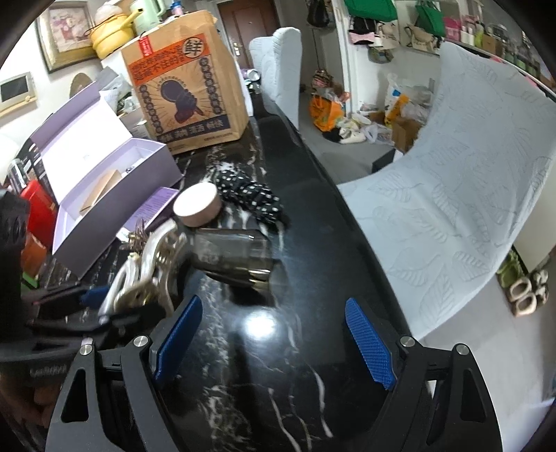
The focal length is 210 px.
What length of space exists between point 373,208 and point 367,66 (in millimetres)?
1704

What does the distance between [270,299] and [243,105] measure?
1.084 ft

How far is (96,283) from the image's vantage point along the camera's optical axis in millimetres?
195

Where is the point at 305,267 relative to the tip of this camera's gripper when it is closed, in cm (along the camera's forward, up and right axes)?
(3.0, 1.4, 2.3)

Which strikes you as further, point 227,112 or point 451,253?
point 451,253

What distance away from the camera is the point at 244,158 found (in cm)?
27.7

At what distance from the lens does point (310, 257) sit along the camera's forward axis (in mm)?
164

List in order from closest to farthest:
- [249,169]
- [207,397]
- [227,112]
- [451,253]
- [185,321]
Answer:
[185,321] → [207,397] → [249,169] → [227,112] → [451,253]

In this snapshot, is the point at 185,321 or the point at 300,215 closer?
the point at 185,321

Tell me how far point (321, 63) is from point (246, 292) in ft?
8.787

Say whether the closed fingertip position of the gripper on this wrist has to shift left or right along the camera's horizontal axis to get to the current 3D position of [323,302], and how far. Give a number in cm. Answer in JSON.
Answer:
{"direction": "right", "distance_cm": 3.3}

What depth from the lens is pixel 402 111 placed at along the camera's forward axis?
1.296 meters

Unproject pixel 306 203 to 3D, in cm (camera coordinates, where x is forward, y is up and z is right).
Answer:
(20.1, 3.3, 3.1)

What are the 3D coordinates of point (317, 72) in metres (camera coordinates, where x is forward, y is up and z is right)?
(1.846, 1.846, 0.490)

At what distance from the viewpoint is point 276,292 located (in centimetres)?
15.1

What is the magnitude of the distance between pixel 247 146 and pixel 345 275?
0.786 feet

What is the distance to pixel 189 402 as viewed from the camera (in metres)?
0.108

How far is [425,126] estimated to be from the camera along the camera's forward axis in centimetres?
46.1

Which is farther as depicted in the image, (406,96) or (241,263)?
(406,96)

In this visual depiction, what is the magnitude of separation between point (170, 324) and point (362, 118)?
80.93 inches

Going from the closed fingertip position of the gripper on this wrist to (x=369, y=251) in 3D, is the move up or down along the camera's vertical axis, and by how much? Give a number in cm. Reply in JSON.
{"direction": "up", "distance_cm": 2.5}

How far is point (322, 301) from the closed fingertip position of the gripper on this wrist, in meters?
0.035

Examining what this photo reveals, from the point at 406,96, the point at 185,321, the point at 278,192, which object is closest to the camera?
the point at 185,321

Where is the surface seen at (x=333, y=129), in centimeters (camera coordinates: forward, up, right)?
(163.6, 93.8, 52.0)

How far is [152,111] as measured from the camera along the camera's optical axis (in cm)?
27.0

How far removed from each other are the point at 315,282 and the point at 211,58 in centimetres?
31.2

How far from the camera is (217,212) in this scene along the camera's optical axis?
8.22 inches
